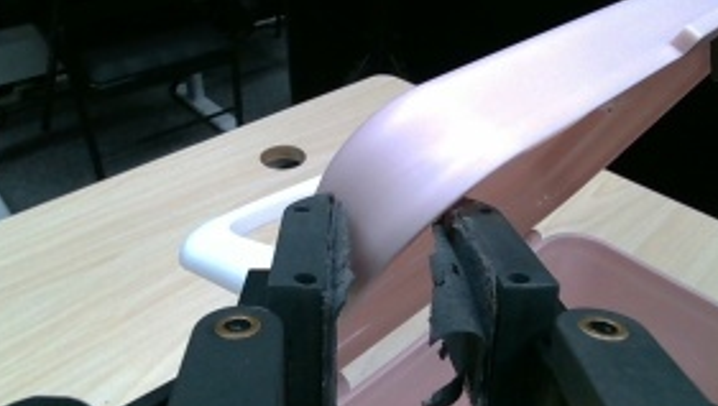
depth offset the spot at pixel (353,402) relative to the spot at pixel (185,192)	-0.308 m
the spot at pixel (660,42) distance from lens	0.157 m
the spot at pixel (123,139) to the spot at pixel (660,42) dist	1.830 m
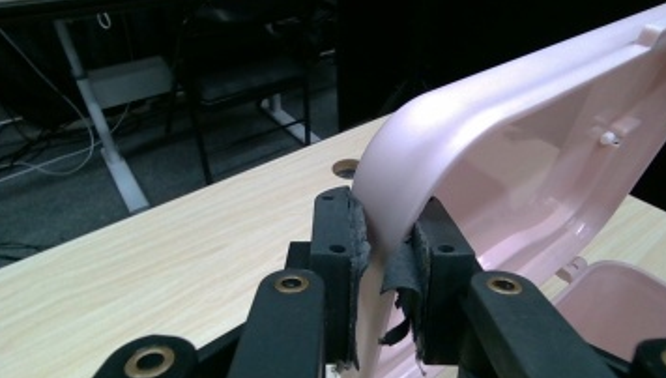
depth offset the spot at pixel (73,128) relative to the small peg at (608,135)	1.603 m
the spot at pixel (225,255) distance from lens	0.438 m
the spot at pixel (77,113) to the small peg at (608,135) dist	2.014 m
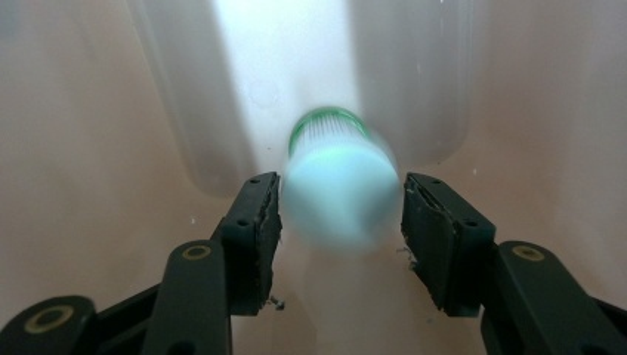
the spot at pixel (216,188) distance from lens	0.171 m
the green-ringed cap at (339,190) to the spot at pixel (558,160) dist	0.137 m
